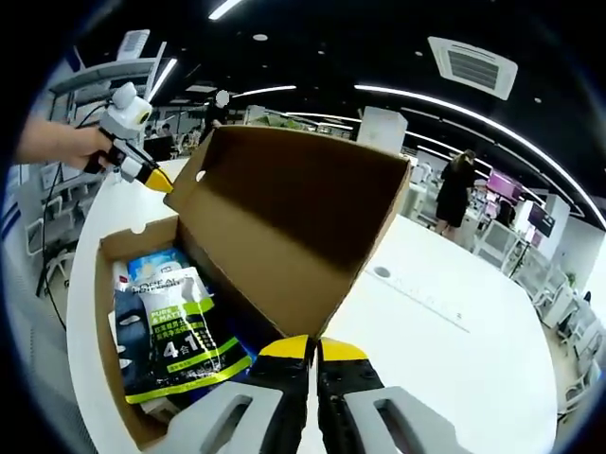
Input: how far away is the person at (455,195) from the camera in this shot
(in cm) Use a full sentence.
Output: In this image, the depth of the person at (455,195) is roughly 199.0 cm.
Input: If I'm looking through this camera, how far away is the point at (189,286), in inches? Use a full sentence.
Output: The point at (189,286) is at a depth of 7.8 in.
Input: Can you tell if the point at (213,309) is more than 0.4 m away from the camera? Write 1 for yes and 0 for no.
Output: 0
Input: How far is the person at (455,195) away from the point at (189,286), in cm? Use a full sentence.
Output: As the crow flies, the person at (455,195) to the point at (189,286) is 272.6 cm.
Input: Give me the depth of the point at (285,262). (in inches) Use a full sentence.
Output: The depth of the point at (285,262) is 6.8 in.
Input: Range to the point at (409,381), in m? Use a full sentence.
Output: Measured from the camera, the point at (409,381) is 0.200 m away.
